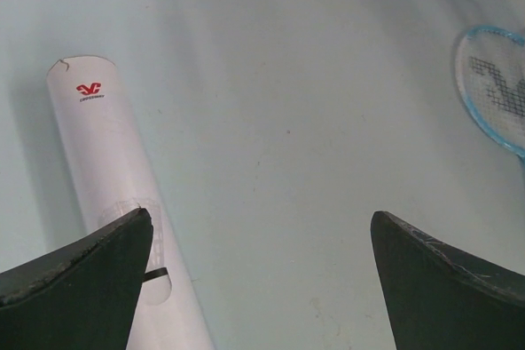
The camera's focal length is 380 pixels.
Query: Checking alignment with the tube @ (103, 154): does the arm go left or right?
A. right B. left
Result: B. left
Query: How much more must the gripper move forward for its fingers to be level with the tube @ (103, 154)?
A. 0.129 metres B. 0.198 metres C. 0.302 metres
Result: A. 0.129 metres
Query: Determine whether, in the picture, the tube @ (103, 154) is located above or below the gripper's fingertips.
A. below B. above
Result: B. above
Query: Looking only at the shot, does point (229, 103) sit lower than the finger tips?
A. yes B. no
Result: B. no
